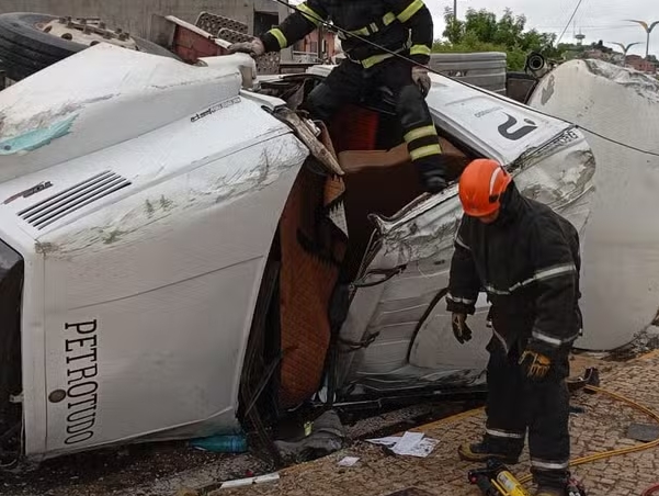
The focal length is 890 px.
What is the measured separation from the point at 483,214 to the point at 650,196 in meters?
2.12

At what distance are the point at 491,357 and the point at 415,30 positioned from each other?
70.7 inches

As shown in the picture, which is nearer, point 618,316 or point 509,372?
point 509,372

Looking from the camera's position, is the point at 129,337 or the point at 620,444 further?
the point at 620,444

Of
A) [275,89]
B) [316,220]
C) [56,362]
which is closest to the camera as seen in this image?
[56,362]

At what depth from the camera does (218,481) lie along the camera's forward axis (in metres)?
4.11

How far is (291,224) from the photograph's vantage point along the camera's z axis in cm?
416

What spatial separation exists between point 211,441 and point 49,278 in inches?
54.8

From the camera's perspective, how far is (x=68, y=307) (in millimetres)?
3411

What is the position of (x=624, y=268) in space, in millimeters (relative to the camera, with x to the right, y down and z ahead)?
(1788, 124, 5298)

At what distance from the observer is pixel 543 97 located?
5653 mm

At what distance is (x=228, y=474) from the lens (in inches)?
165

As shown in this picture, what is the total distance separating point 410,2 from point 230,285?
1948 mm

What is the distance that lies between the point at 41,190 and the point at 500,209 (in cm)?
185

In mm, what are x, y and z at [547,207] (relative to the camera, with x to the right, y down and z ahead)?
(966, -177, 3890)

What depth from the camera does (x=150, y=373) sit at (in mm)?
3711

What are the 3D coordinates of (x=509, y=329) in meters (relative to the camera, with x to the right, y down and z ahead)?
(0.81, 0.37, 3.96)

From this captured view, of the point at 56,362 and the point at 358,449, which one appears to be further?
the point at 358,449

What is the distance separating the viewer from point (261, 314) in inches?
158

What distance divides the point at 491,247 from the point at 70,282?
5.62 ft

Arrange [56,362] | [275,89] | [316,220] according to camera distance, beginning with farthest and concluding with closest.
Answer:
[275,89]
[316,220]
[56,362]

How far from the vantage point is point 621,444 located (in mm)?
4459

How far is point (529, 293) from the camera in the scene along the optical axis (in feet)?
12.7
